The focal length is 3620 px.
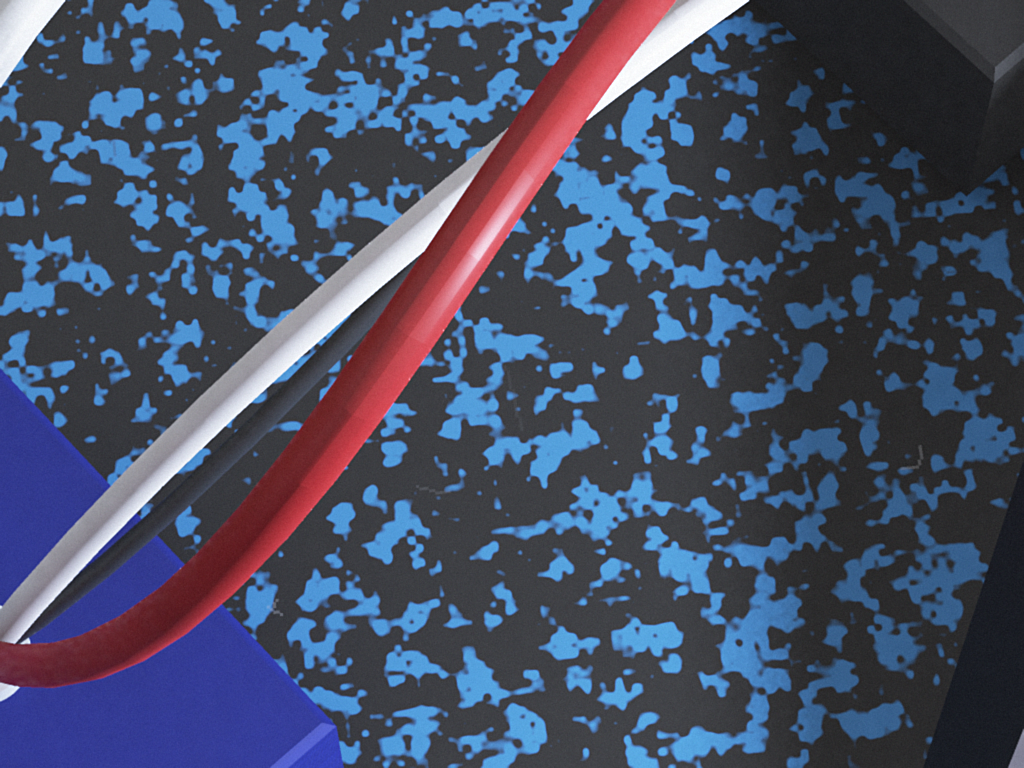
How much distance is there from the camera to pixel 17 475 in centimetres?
76.2

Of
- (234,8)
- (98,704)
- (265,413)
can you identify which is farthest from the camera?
(234,8)

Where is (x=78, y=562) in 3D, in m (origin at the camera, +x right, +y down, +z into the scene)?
(-0.080, 0.033, 0.672)

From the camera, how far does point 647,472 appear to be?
0.83m

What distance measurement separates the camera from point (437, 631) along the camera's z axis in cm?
81.5

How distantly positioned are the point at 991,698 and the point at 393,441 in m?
0.46

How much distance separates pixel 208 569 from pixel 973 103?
34.2 cm

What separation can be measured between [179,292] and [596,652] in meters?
0.13

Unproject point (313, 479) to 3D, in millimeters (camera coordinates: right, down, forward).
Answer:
(-27, 13, 491)

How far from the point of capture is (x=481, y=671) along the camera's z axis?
0.81m

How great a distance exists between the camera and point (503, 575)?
0.82m

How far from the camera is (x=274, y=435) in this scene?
0.83 meters

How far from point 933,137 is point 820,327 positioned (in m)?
0.05

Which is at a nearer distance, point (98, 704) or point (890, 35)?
point (98, 704)

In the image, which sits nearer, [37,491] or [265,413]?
[265,413]

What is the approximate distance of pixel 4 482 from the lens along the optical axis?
762 mm

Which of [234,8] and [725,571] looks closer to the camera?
[725,571]

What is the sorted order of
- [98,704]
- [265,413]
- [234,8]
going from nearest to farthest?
1. [265,413]
2. [98,704]
3. [234,8]

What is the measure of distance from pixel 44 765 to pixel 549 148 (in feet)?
0.97

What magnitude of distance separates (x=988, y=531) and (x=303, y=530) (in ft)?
0.51

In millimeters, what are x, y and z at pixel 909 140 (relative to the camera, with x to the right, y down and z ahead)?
(94, -58, 858)

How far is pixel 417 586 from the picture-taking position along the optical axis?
2.688 feet

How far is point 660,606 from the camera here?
0.82 meters
